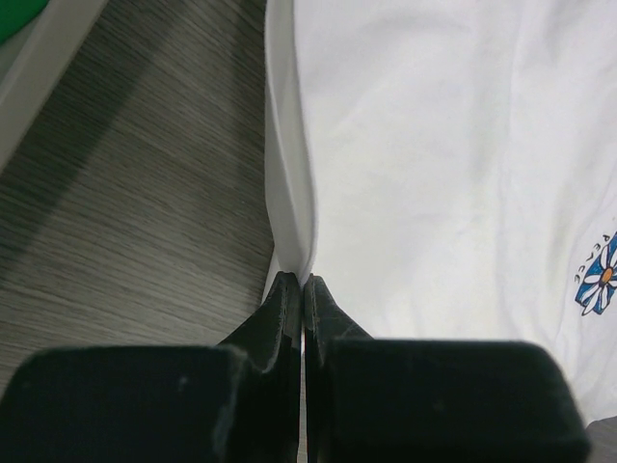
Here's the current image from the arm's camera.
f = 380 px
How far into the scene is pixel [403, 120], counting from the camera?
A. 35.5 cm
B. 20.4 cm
B. 20.4 cm
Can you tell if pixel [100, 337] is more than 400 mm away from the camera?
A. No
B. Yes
A. No
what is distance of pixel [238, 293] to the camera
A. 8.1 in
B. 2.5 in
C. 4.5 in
A. 8.1 in
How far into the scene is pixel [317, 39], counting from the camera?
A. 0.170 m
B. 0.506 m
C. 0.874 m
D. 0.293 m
A. 0.170 m
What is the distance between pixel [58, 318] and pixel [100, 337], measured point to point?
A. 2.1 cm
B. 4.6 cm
A. 2.1 cm
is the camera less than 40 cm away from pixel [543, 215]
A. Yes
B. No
A. Yes
